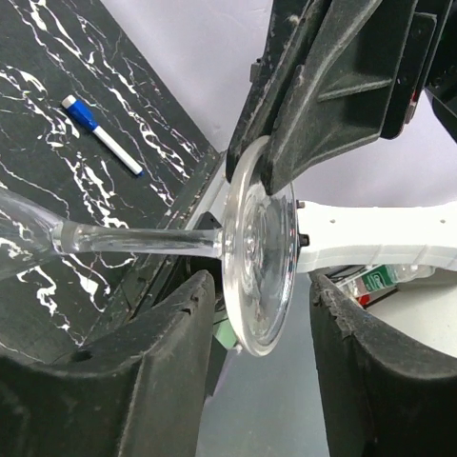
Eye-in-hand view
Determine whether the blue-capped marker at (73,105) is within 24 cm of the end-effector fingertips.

No

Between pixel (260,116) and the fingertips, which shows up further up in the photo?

Pixel (260,116).

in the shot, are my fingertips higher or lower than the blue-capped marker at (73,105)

Lower.

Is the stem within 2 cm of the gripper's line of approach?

No

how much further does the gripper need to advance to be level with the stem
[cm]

0.9 cm forward.

